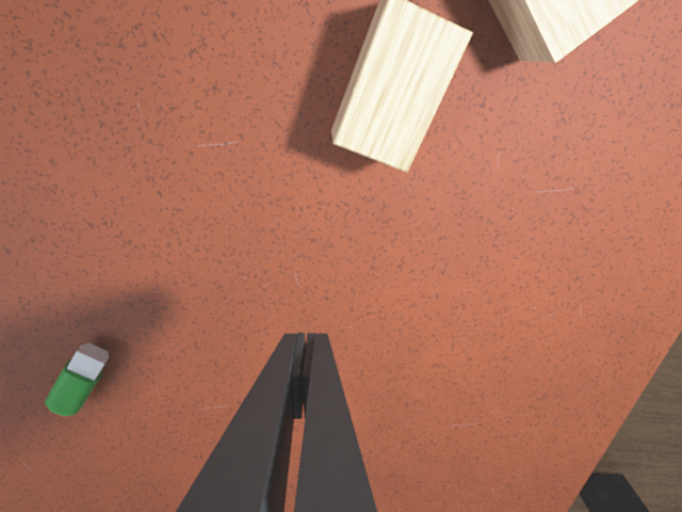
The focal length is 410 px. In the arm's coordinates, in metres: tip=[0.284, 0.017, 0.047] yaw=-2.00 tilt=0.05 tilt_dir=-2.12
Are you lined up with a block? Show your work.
Block: pixel (398, 82)
Where the gripper would land: (312, 228)
Gap right in the image ≈ 0.034 m
Gap up in the image ≈ 0.073 m
Image right, in the arm's axes = (cos(yaw), sin(yaw)) = (cos(-2.00), sin(-2.00)) = (-0.416, -0.909)
Image up, in the arm's axes = (-sin(yaw), cos(yaw)) = (0.909, -0.416)
Move = gap right * image right + gap up * image up = 0.034 * (-0.416, -0.909) + 0.073 * (0.909, -0.416) = (0.052, -0.061) m
Target = tip + move = (0.284, 0.017) + (0.052, -0.061) = (0.336, -0.044) m
Distance to move = sqrt(0.052^2 + (-0.061)^2) = 0.080 m
Lined up (within 0.02 m)? 0.080 >= 0.02, so no
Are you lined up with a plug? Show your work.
Plug: pixel (77, 380)
Where the gripper would land: (312, 228)
Gap right in the image ≈ -0.135 m
Gap up in the image ≈ -0.086 m
Image right, in the arm's axes = (cos(yaw), sin(yaw)) = (cos(-2.00), sin(-2.00)) = (-0.416, -0.909)
Image up, in the arm's axes = (-sin(yaw), cos(yaw)) = (0.909, -0.416)
Move = gap right * image right + gap up * image up = -0.135 * (-0.416, -0.909) + (-0.086) * (0.909, -0.416) = (-0.022, 0.158) m
Target = tip + move = (0.284, 0.017) + (-0.022, 0.158) = (0.262, 0.175) m
Distance to move = sqrt((-0.022)^2 + 0.158^2) = 0.160 m
Lined up (within 0.02 m)? 0.160 >= 0.02, so no
